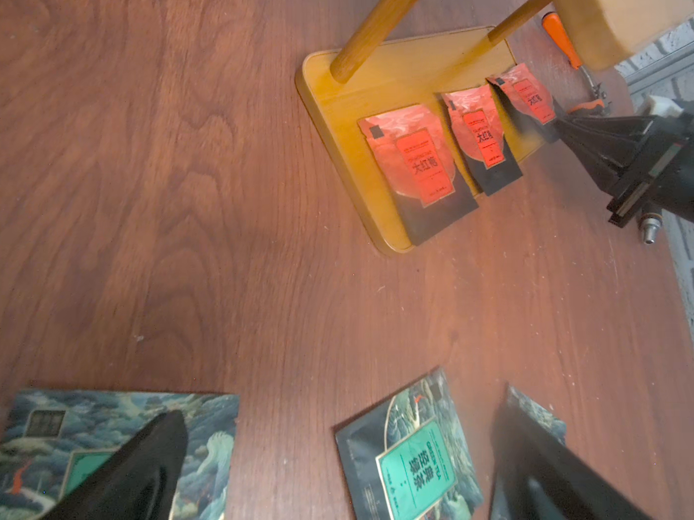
how should the end effector move to reach the red tea bag at pixel [403, 132], relative to itself
Roughly is fine.
Answer:
right: 4 centimeters, up: 4 centimeters and forward: 18 centimeters
